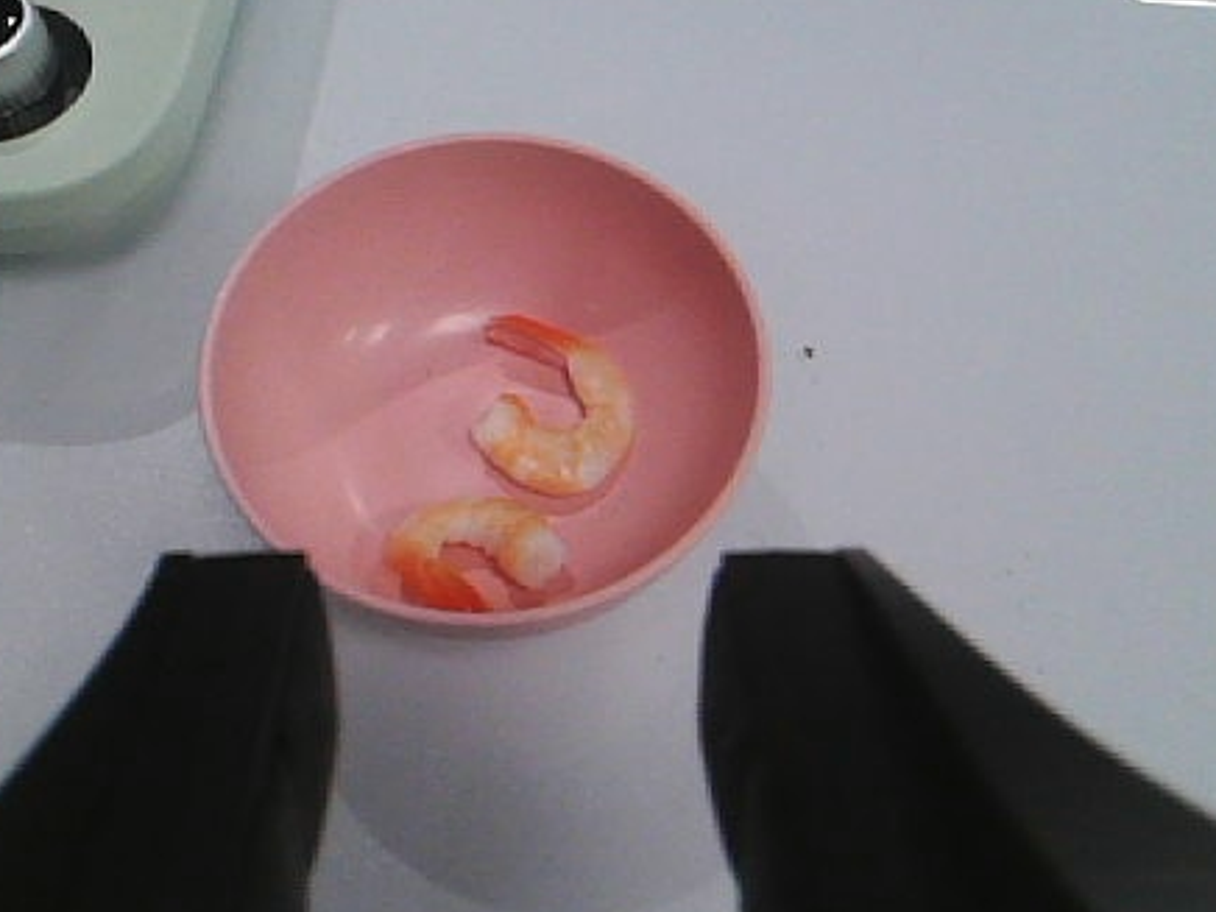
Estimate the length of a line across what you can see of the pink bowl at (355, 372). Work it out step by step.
Real size ≈ 13.2 cm
Opposite edges: (202, 380), (765, 380)
Size in the image = 765 - 202 = 563 px
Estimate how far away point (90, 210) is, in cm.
37.5
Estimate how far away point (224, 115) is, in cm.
44.5
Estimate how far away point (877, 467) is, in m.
0.366
